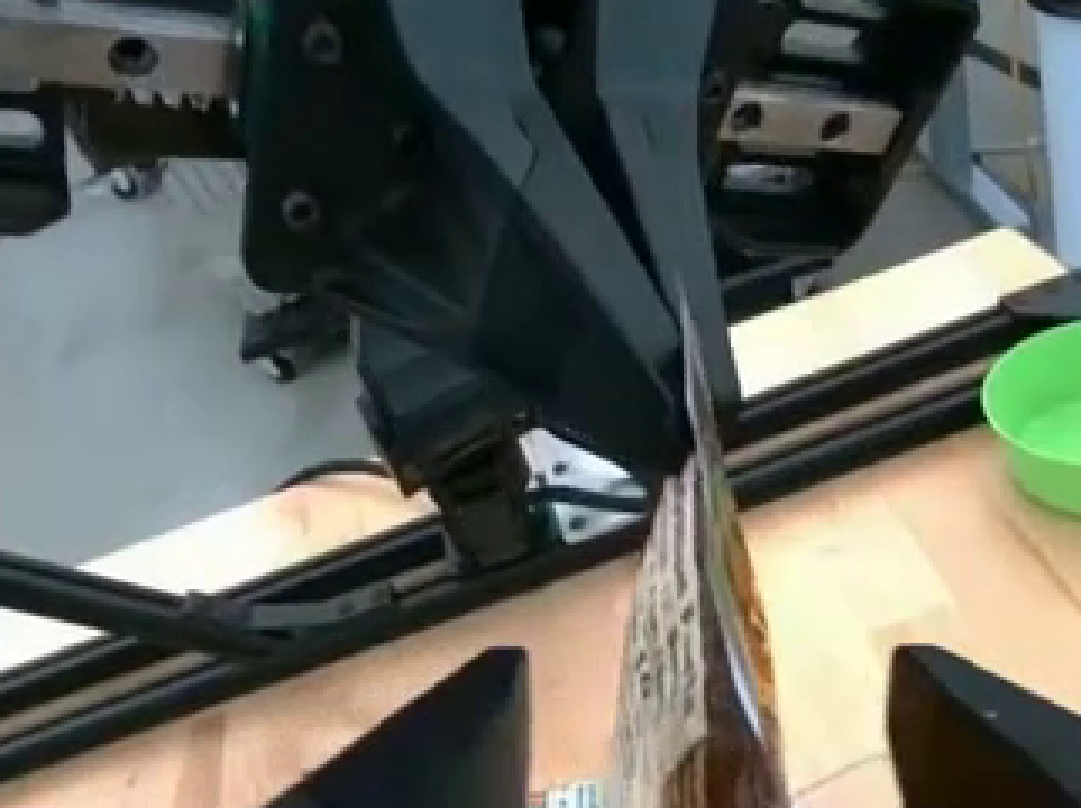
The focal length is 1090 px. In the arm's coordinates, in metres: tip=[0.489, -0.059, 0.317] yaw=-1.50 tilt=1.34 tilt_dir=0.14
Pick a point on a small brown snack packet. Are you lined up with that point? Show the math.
Small brown snack packet: pixel (695, 745)
Going straight down, the gripper lands at: (708, 690)
Gap right in the image ≈ -0.003 m
Gap up in the image ≈ -0.004 m
Image right, in the arm's axes = (cos(yaw), sin(yaw)) = (cos(-1.50), sin(-1.50)) = (0.071, -0.997)
Image up, in the arm's axes = (-sin(yaw), cos(yaw)) = (0.997, 0.071)
Move = gap right × image right + gap up × image up = -0.003 × (0.071, -0.997) + (-0.004) × (0.997, 0.071) = (-0.004, 0.003) m
New position = tip + move = (0.489, -0.059) + (-0.004, 0.003) = (0.485, -0.056) m
Distance to move = √((-0.004)² + 0.003²) = 0.005 m
Lined up (within 0.02 m)? 0.005 < 0.02, so yes
